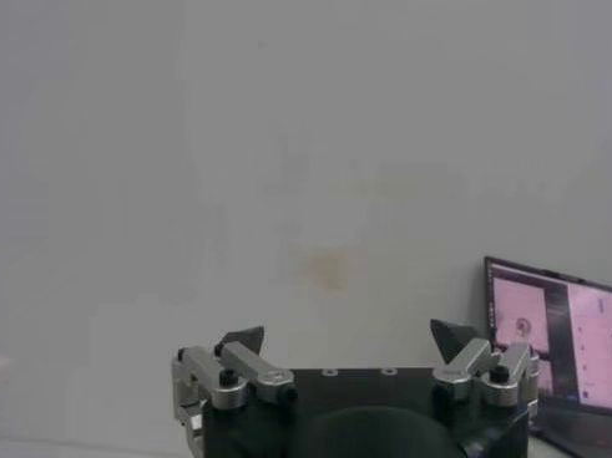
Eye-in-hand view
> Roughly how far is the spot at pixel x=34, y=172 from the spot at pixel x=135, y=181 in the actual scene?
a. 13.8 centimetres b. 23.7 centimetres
a. 13.8 centimetres
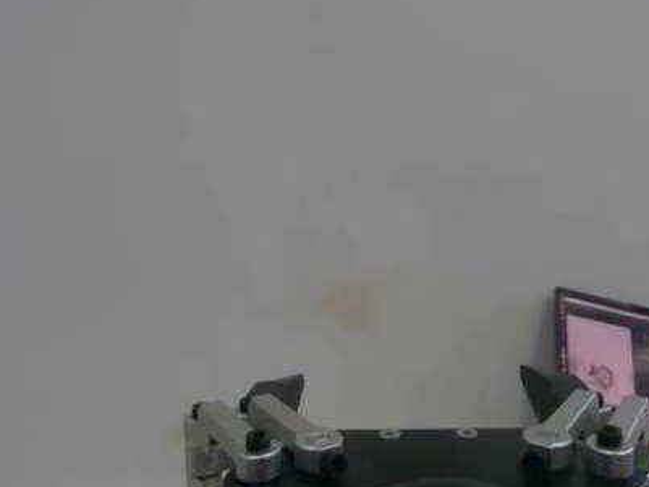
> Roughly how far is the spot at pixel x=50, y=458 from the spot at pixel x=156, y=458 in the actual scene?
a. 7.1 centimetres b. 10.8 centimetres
b. 10.8 centimetres
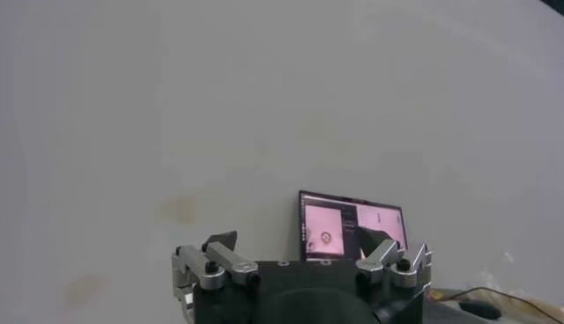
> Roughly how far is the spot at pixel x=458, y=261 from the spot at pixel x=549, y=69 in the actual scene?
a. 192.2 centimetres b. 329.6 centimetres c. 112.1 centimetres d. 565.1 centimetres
c. 112.1 centimetres
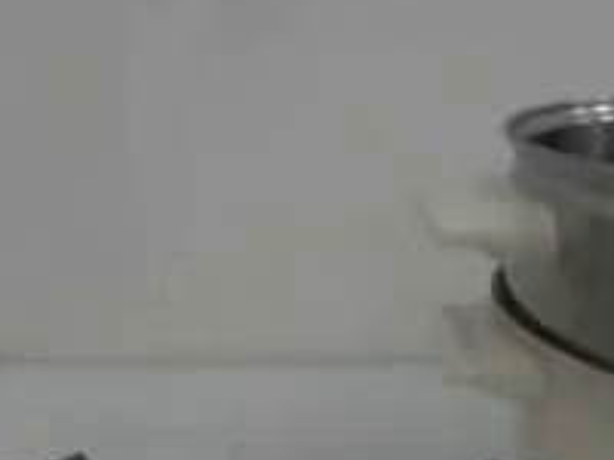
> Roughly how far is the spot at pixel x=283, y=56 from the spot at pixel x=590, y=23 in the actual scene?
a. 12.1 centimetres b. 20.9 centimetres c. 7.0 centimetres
b. 20.9 centimetres
